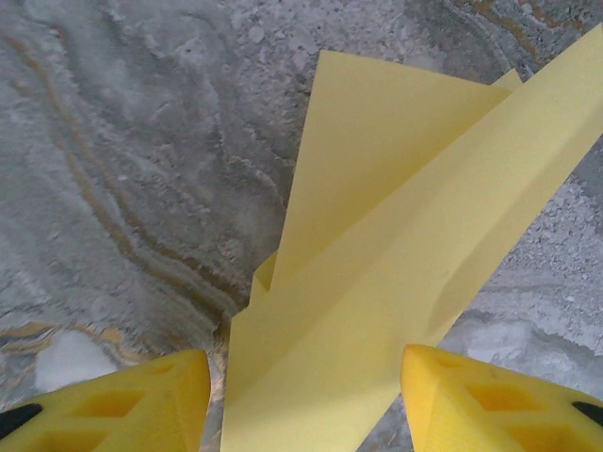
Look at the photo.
The paper plane near column 377, row 245 is to the right of the end effector, true? Yes or no?
yes

fingertips to the paper plane near column 377, row 245, forward component along the approach axis only? Measure in mm.
20 mm

Q: Based on the wrist camera image, which vertical direction must the end effector shift to point directly at the paper plane near column 377, row 245?
up

